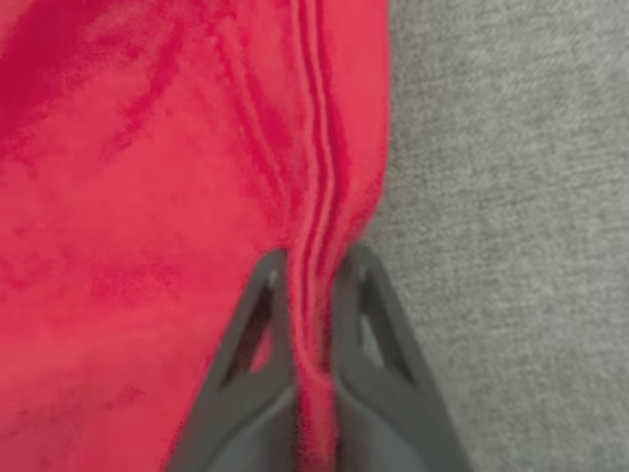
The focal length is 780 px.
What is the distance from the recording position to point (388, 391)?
79 mm

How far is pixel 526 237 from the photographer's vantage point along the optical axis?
12.6 cm

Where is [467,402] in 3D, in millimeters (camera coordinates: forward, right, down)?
(123, 24, 26)

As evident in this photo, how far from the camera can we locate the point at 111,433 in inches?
5.14

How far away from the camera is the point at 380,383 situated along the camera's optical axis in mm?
80

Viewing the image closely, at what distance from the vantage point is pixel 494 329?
124 millimetres

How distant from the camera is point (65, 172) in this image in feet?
0.469

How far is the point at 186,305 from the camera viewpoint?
132 mm

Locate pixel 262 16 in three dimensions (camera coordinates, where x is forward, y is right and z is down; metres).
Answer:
(0.136, -0.009, -0.038)

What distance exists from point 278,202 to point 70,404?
0.159 ft

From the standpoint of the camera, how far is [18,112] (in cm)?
14.3

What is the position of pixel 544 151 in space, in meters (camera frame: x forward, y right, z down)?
(0.129, 0.038, -0.014)

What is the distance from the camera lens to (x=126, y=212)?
0.139m

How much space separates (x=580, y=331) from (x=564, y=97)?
0.126ft

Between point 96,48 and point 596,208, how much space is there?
0.300ft
